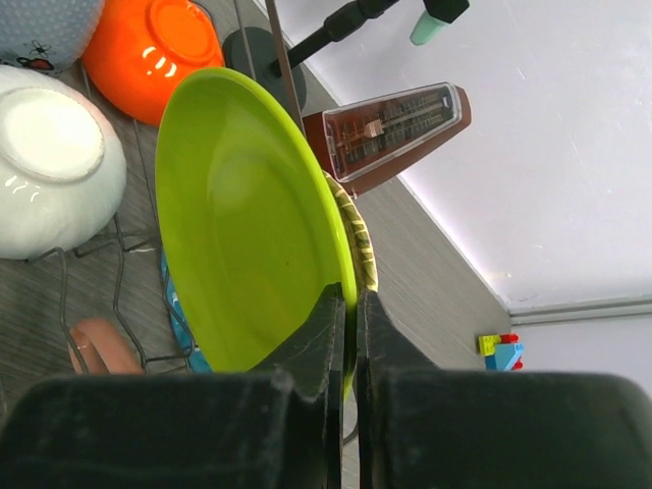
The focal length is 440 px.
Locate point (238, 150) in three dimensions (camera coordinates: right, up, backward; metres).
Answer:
(-0.036, 0.039, -0.188)

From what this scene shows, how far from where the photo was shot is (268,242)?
0.192 m

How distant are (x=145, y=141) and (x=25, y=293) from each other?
15.4 centimetres

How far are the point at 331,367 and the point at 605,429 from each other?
0.180ft

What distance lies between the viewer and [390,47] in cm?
54.1

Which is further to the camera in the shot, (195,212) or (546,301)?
(546,301)

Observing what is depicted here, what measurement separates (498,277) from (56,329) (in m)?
0.730

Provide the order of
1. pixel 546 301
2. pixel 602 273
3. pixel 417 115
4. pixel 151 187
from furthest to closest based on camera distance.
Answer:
pixel 546 301
pixel 602 273
pixel 417 115
pixel 151 187

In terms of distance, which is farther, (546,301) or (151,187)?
(546,301)

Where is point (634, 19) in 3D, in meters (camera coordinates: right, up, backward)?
(0.320, 0.233, -0.429)

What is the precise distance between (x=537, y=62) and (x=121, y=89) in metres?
0.439

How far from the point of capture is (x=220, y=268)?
8.90 inches

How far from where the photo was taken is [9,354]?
0.295 metres

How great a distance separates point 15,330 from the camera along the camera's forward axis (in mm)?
299

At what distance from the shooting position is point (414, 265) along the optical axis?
65.4cm

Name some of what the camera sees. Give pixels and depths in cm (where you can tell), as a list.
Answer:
- lime-green plate (241,223): 20.5 cm
- grey mug (28,32): 27.5 cm
- orange bowl (155,46): 32.8 cm
- yellow woven plate (362,239)

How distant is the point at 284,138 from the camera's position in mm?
147

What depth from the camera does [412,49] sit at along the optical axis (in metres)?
0.532
